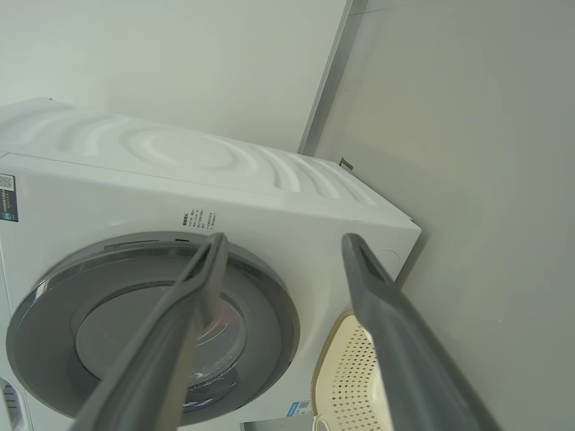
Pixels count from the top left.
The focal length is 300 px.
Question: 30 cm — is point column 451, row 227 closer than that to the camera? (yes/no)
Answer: No

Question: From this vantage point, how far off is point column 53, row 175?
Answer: 33.0 cm

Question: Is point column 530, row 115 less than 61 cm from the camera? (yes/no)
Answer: Yes

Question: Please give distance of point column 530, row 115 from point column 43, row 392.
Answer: 85.3 cm

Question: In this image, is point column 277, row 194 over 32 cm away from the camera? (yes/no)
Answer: Yes

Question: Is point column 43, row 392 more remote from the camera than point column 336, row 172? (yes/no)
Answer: No

